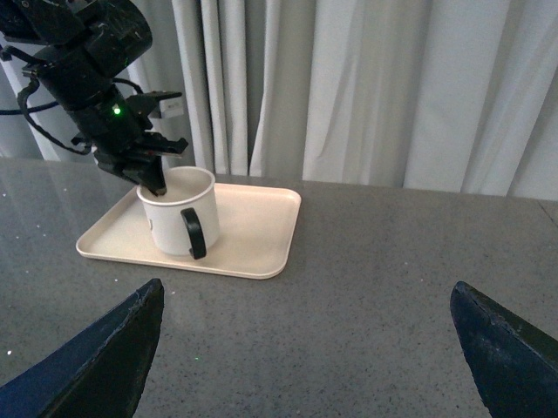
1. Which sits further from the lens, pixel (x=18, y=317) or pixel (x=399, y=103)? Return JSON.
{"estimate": "pixel (x=399, y=103)"}
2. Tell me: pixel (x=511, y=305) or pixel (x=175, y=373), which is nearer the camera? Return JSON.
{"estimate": "pixel (x=175, y=373)"}
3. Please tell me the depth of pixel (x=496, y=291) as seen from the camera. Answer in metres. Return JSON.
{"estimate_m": 0.426}
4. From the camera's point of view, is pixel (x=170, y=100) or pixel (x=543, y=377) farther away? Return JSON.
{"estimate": "pixel (x=170, y=100)"}
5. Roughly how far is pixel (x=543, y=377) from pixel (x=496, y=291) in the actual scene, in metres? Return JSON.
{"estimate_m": 0.422}
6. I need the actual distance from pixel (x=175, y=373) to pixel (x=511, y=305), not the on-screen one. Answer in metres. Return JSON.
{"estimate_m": 0.385}
